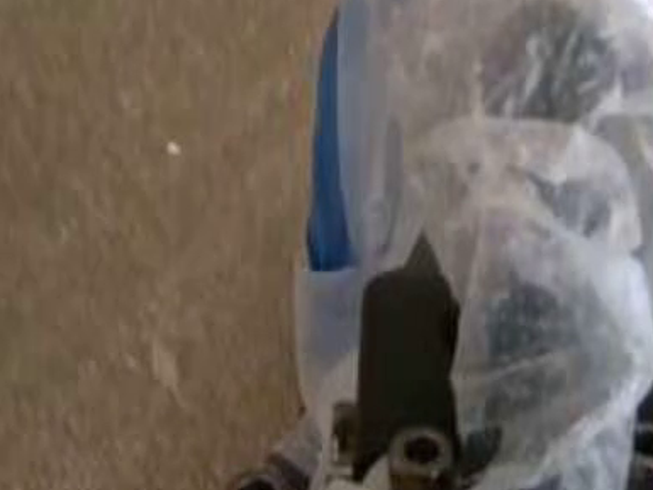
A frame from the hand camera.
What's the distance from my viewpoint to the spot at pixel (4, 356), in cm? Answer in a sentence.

Seen from the camera, the spot at pixel (4, 356) lies at a depth of 35.8 cm.

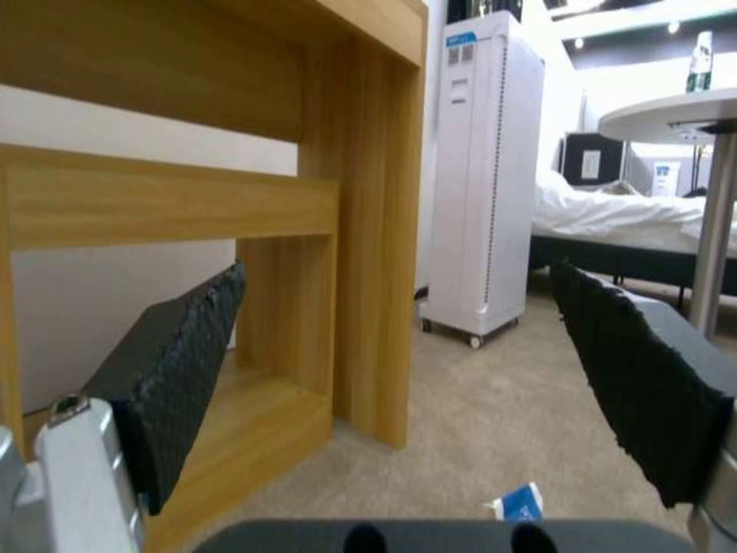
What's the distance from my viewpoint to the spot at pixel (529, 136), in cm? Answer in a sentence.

Seen from the camera, the spot at pixel (529, 136) lies at a depth of 165.5 cm.

